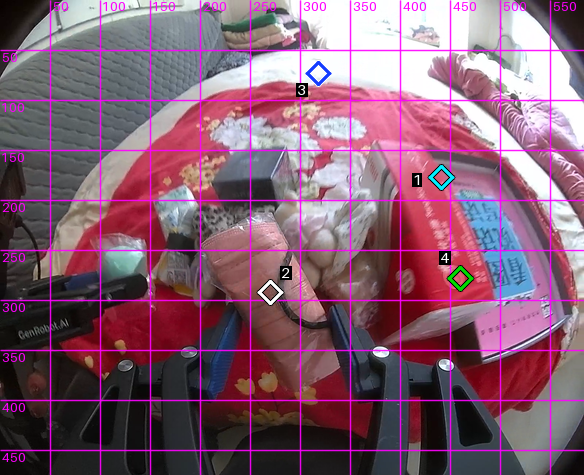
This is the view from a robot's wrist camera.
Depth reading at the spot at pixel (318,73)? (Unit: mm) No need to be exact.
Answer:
687 millimetres.
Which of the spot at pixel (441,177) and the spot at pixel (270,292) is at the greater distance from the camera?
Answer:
The spot at pixel (441,177).
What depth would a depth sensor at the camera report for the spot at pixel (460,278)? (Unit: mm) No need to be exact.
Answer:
114 millimetres.
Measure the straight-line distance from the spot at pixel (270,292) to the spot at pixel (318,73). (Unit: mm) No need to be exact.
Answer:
933 millimetres.
